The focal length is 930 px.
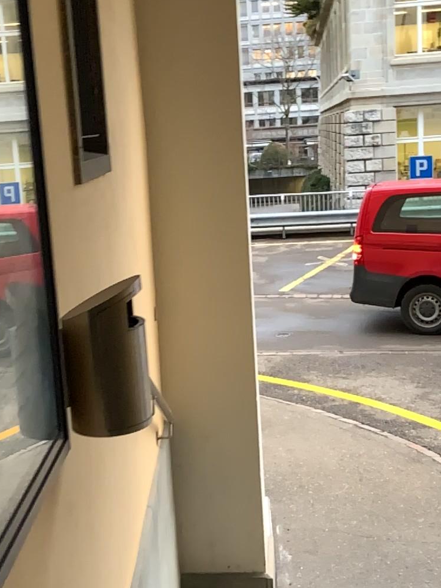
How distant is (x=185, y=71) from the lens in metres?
4.29

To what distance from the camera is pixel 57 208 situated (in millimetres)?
2176

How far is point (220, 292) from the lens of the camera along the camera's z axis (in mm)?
4482

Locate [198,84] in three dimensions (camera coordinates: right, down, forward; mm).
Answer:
(-102, -965, 4296)

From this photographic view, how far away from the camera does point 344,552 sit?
15.5 ft

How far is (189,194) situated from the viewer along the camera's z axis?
14.4ft

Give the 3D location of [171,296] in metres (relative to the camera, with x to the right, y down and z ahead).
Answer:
(-0.23, 0.01, 4.44)

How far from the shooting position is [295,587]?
4426 millimetres

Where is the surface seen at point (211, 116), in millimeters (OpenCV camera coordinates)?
(-41, -826, 4317)

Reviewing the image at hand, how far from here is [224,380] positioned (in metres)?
4.60

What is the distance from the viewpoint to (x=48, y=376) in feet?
5.93

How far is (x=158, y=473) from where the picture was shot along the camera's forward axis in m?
3.62
